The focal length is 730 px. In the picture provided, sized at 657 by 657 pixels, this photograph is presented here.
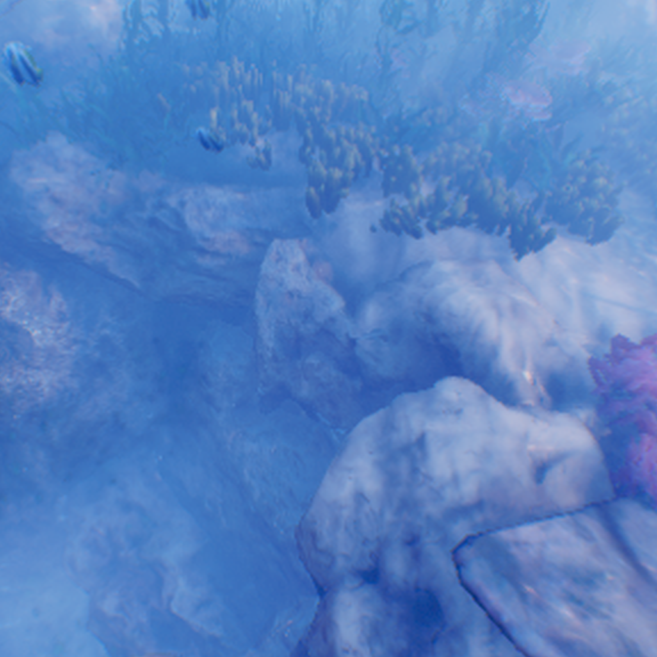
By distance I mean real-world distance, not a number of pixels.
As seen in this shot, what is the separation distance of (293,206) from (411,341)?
314 centimetres

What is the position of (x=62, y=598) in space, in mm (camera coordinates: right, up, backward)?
(-6125, -6183, -16164)

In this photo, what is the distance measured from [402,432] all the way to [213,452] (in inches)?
198

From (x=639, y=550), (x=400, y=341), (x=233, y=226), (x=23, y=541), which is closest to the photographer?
(x=639, y=550)

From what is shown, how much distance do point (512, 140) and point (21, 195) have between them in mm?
8458

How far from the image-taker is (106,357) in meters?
12.5

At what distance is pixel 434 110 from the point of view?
13.7 m

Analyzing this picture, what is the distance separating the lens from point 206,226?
11.4m

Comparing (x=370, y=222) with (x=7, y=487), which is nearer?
(x=370, y=222)

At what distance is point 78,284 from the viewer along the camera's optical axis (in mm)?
12189

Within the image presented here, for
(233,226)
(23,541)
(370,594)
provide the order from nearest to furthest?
1. (370,594)
2. (233,226)
3. (23,541)

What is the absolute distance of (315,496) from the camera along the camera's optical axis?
8.77 metres

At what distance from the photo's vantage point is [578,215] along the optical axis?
42.2 feet

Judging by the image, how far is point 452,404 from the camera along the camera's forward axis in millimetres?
9062

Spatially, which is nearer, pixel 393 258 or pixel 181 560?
pixel 393 258

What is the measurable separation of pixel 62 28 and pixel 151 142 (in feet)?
14.3

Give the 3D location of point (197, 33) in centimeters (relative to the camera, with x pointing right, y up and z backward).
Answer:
(-326, 719, -1753)

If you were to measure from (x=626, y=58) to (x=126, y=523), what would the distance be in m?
15.0

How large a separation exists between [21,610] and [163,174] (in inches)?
387

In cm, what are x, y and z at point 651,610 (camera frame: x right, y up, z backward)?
(277, -246, -667)

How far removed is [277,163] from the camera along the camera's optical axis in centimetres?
1255

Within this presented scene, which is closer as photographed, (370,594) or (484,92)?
(370,594)

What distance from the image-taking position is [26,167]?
1190 cm
